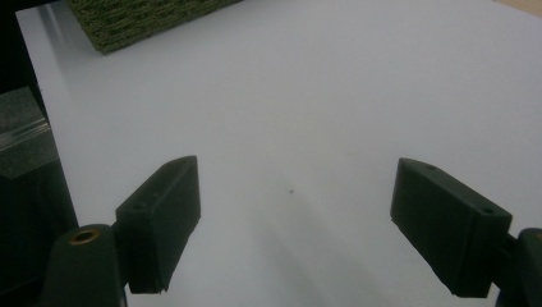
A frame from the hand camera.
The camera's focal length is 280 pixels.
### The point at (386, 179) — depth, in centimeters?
Around 20.0 centimeters

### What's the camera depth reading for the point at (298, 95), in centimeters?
Around 25.9 centimeters

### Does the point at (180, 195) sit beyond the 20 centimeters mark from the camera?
No

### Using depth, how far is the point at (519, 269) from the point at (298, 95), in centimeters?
Around 21.6 centimeters

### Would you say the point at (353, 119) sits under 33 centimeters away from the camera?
Yes

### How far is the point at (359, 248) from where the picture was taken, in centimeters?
Around 17.3 centimeters

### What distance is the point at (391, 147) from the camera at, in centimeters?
Around 21.6 centimeters

